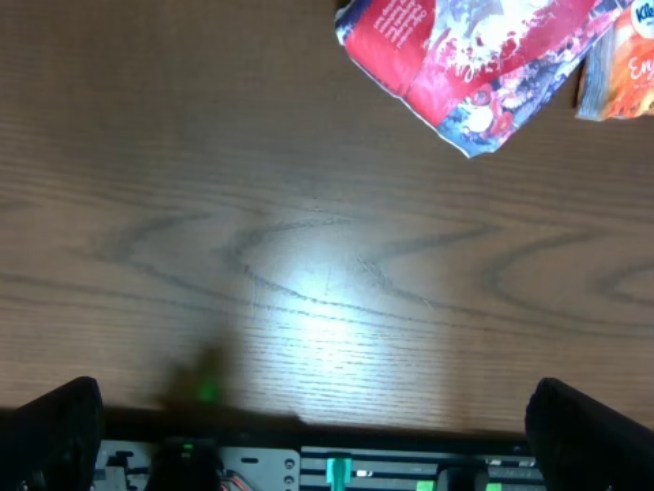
Operator: how much further does the gripper need to advance to be level with the orange packet at <631, 59>
[A] 0.412 meters
[B] 0.219 meters
Robot: B
Operator: Figure out if the end effector must move up or down in its own image frame to point at the orange packet at <631, 59>.
[A] up
[B] down
Robot: A
Operator: Am I to the right of the orange packet at <631, 59>, meaning I should slide left?
[A] No
[B] Yes
Robot: A
